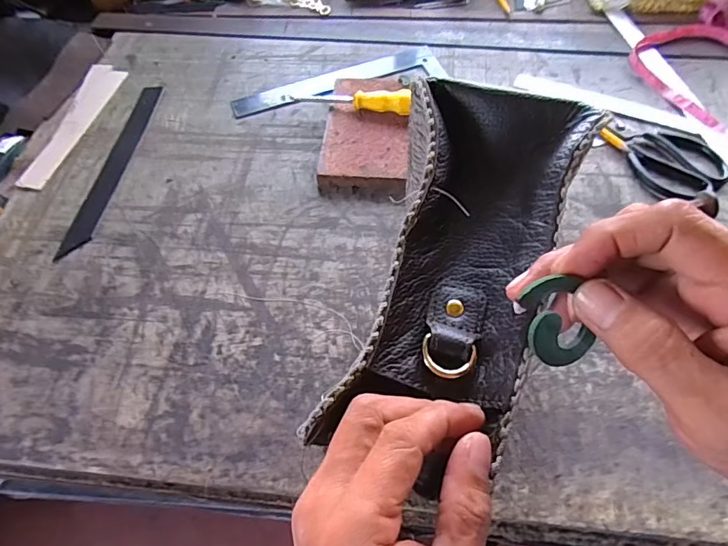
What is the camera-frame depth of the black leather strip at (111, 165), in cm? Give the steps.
Edge pixels: (157, 86), (66, 255)
True span across the view ≈ 25.5 cm
Apparent span = sqrt((157 - 66)^2 + (255 - 86)^2) = 192 px
Focal length ≈ 470 px
Distance = focal length * true span / apparent span = 470 * 25.5 / 192 = 62.4 cm
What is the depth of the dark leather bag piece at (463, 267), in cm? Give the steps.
Edge pixels: (443, 78), (324, 445)
True span across the view ≈ 19.1 cm
Apparent span = sqrt((443 - 324)^2 + (445 - 78)^2) = 386 px
Distance = focal length * true span / apparent span = 470 * 19.1 / 386 = 23.3 cm
